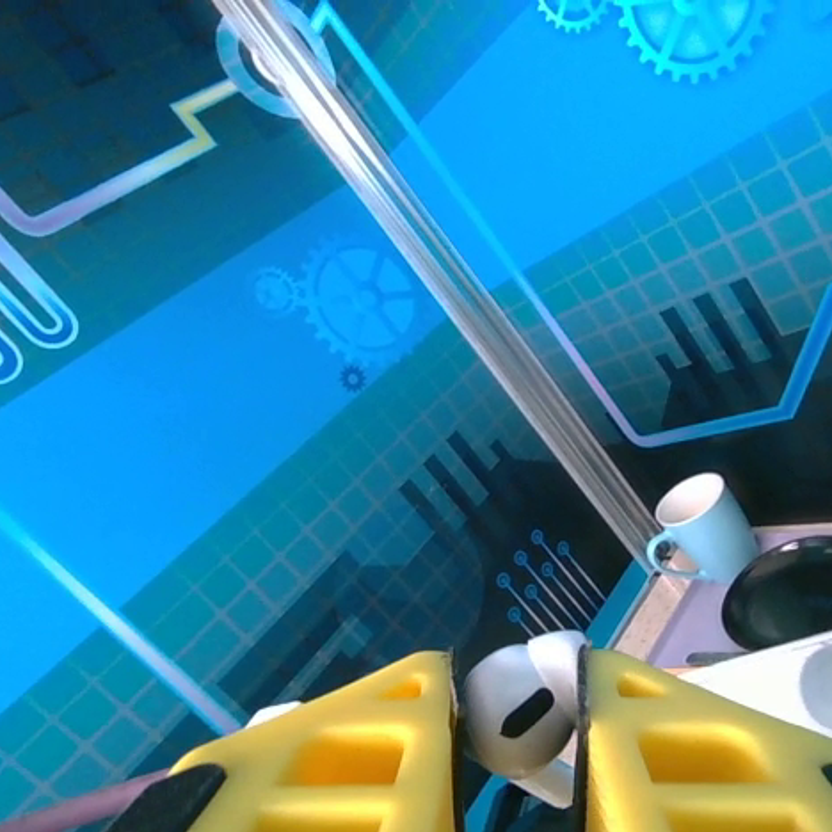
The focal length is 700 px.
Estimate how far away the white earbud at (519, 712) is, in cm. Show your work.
Physical size ≈ 1.6 cm
Edges: (511, 779), (528, 640)
Size in pixels = √((528 − 511)² + (779 − 640)²) = 140 px
Depth = focal length × physical size ÷ size in pixels = 700 × 1.6 ÷ 140 = 8.0 cm
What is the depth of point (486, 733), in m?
0.08
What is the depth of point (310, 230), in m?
0.77
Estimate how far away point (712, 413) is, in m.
0.76
